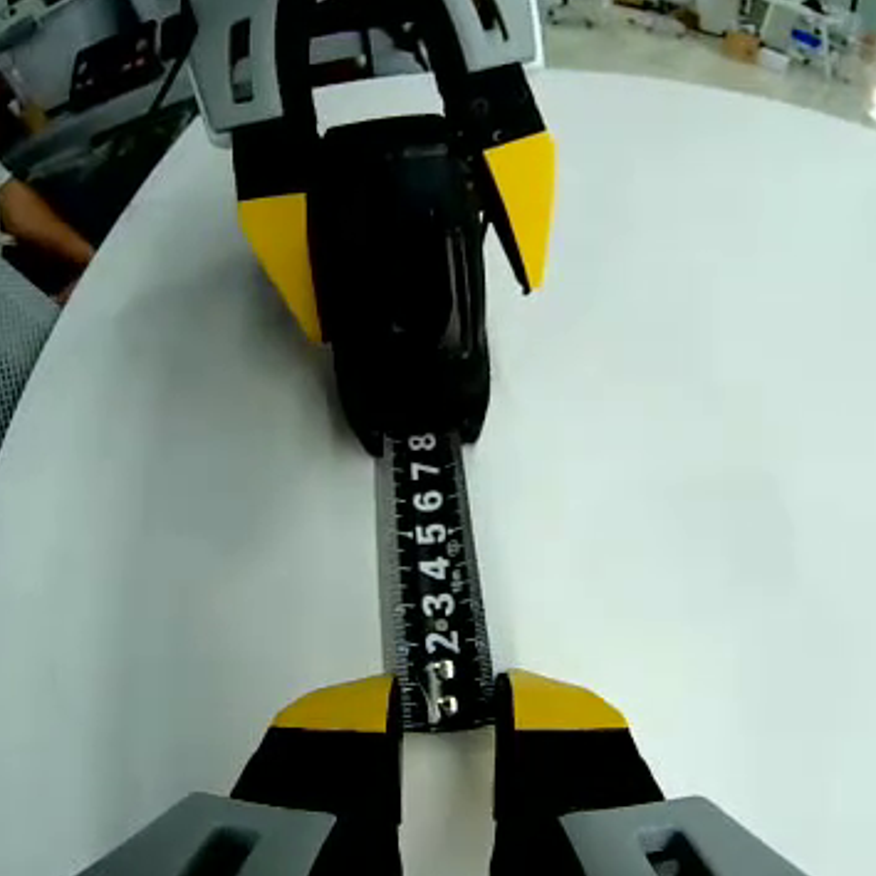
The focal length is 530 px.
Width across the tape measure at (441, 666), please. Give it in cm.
2.5 centimetres.

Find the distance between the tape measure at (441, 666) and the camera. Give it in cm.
11.8 centimetres.

